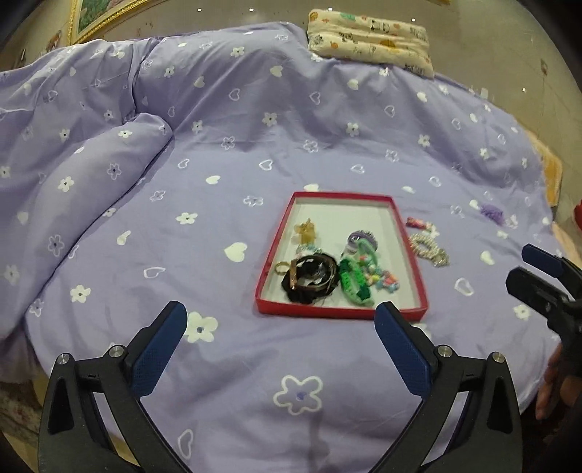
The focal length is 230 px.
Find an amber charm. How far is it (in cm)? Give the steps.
Pixel: (306, 229)
Edge pixels: (302, 222), (310, 244)
Size in pixels = sqrt((310 - 302)^2 + (244 - 222)^2) = 23 px
Physical size ≈ 3.8 cm
Depth = focal length * physical size / size in pixels = 230 * 3.8 / 23 = 38.0 cm
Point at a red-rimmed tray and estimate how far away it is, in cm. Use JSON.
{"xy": [411, 255], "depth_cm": 29.5}
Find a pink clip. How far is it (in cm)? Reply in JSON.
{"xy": [417, 223], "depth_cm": 38.8}
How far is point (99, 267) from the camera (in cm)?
30.5
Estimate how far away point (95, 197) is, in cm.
39.3
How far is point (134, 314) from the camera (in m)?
0.246
